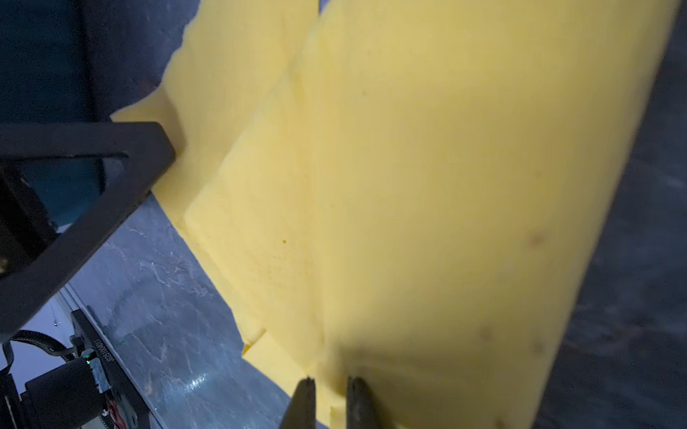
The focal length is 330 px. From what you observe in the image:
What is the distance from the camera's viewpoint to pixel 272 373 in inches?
5.20

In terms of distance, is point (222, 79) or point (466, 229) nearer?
point (466, 229)

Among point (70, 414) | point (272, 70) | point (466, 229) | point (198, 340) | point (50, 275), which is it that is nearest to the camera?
point (466, 229)

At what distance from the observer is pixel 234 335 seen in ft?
0.499

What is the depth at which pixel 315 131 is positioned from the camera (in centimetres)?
8.0

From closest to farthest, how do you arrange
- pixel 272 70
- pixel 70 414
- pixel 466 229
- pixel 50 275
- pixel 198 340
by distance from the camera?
pixel 466 229 < pixel 272 70 < pixel 50 275 < pixel 198 340 < pixel 70 414

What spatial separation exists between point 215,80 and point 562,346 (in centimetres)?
11.5

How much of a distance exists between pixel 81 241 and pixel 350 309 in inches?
3.87

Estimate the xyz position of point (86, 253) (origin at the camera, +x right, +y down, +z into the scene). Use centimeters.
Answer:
(-9.1, 1.3, 11.2)

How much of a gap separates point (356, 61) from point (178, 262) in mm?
151

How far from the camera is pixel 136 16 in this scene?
14.1cm

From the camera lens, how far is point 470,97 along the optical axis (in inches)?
2.28

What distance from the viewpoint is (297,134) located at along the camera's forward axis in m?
0.084

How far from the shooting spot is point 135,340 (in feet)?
0.860

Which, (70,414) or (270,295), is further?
(70,414)

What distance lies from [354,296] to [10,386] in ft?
1.258

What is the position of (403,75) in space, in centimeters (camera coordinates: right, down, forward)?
(1.1, -2.5, 6.2)

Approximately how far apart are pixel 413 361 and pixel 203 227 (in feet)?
0.297

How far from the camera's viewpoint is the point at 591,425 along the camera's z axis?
0.067m

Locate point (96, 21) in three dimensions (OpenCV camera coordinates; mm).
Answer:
(-133, -97, 169)

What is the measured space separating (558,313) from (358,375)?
0.051 m

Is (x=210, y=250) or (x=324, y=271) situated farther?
(x=210, y=250)

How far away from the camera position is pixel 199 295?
16.7 centimetres
